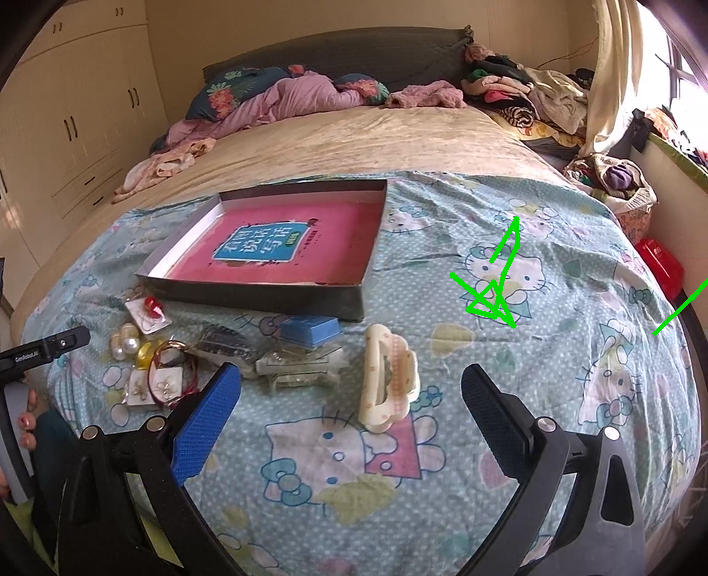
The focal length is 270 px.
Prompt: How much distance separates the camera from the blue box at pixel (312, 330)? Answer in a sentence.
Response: It's 19.0 cm away.

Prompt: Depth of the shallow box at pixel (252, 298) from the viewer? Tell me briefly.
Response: About 23.8 cm.

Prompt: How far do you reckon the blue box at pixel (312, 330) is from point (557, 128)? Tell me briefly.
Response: 174.6 cm

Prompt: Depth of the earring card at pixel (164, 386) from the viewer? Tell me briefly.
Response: 19.4 cm or so.

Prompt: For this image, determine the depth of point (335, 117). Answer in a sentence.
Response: It's about 106.6 cm away.

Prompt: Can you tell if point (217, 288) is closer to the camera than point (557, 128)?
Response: yes

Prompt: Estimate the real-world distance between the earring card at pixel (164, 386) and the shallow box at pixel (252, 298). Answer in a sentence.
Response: My estimate is 12.2 cm.

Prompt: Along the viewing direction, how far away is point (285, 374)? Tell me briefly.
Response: 19.8 cm or so.

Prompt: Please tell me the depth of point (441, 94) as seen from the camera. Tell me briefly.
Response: Maybe 107.1 cm.

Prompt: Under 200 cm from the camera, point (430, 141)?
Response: yes

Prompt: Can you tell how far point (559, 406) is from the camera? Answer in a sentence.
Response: It's 14.7 cm away.

